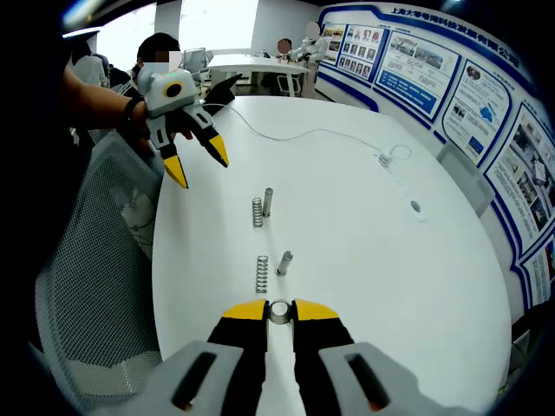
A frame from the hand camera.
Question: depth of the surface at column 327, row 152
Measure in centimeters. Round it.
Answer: roughly 46 cm

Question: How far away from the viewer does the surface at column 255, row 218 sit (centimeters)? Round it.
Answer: roughly 30 cm

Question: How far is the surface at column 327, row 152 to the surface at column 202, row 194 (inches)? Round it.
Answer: roughly 13 in

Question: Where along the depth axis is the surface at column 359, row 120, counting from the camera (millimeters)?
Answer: roughly 697 mm

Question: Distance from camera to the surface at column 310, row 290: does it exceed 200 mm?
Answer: yes

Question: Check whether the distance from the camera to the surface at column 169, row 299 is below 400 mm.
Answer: yes

